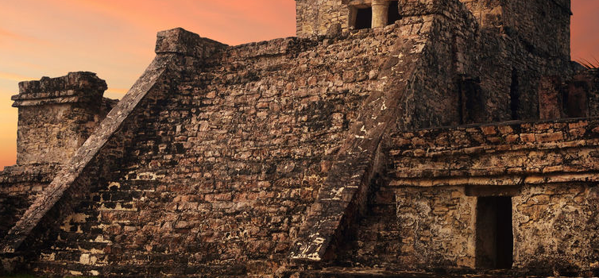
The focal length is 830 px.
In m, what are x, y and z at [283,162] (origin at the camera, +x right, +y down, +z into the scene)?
(-0.27, 0.38, 13.38)

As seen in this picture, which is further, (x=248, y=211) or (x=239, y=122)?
(x=239, y=122)

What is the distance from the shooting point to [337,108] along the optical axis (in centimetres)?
1401

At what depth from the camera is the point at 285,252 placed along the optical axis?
11533 millimetres

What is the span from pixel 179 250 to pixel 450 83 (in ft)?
18.7

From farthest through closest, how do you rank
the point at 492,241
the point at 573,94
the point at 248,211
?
the point at 573,94, the point at 248,211, the point at 492,241

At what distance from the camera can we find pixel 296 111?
569 inches

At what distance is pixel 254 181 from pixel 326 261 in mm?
2910

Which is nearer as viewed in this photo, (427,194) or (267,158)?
(427,194)

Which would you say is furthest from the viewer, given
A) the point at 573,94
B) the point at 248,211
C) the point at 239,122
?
the point at 573,94

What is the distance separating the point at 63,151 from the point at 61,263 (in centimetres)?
747

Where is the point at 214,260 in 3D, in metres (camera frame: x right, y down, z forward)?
(-1.22, 1.75, 11.94)

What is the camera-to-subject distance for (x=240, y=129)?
14.6 m

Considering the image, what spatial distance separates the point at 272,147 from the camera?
1384cm

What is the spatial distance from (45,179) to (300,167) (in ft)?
21.9

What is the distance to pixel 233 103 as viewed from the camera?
15463mm

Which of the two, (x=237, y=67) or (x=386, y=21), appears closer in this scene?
(x=237, y=67)

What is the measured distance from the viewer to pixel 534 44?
2130cm

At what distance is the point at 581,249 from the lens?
9043mm

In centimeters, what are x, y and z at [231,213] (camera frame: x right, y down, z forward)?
(-104, 114, 1269)

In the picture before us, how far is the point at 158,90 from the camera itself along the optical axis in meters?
16.4

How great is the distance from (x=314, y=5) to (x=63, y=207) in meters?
11.5

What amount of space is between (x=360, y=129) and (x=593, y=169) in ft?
14.0
